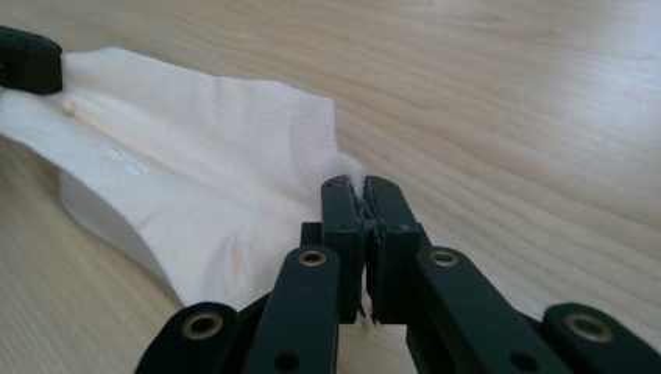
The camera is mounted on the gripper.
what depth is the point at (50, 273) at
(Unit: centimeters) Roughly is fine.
17

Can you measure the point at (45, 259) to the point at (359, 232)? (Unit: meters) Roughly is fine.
0.18

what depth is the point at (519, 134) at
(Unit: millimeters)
173

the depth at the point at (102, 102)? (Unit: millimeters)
160

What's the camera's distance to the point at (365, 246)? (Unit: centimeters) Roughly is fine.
8

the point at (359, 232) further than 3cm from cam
yes

